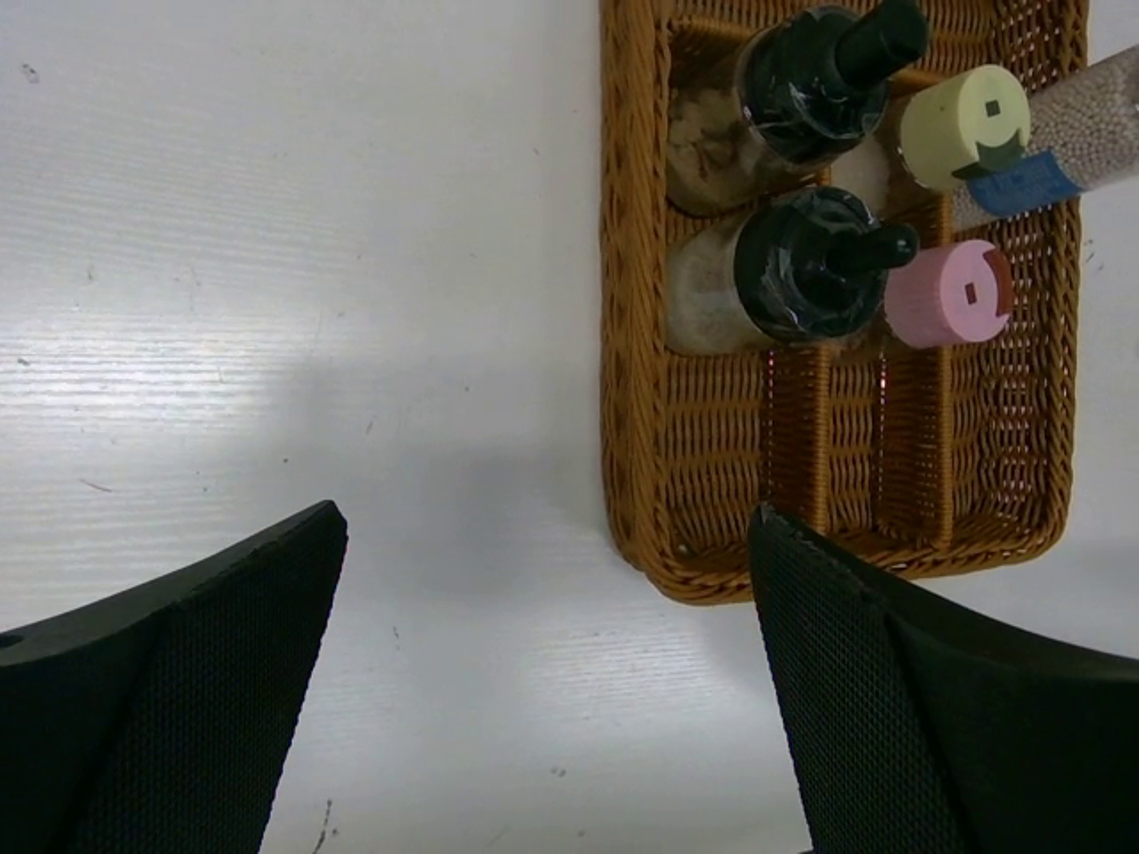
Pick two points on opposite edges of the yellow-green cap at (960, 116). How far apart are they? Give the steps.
True size: about 4.7 cm
Edges: (945, 80), (985, 176)
Size in pixels = sqrt((985 - 945)^2 + (176 - 80)^2) = 104 px
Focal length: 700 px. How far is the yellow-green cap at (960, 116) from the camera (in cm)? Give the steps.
Depth = focal length * true size / size in pixels = 700 * 4.7 / 104 = 31.6 cm
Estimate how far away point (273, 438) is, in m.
0.318
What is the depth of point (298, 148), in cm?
31.5
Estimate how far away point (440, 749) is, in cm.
35.3
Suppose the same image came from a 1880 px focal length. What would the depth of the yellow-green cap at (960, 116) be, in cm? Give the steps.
Depth = focal length * true size / size in pixels = 1880 * 4.7 / 104 = 85.0 cm
